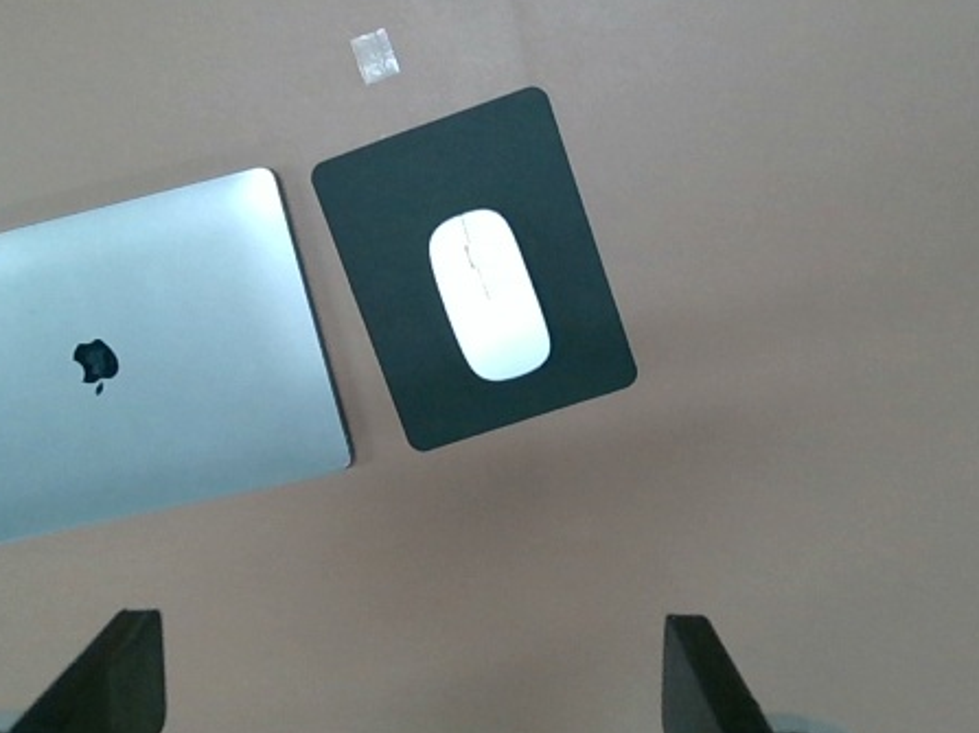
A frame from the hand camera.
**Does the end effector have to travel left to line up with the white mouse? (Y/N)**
N

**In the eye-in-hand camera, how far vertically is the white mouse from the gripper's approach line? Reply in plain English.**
I'd say 59mm up.

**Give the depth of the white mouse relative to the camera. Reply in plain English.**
About 561mm from the camera.

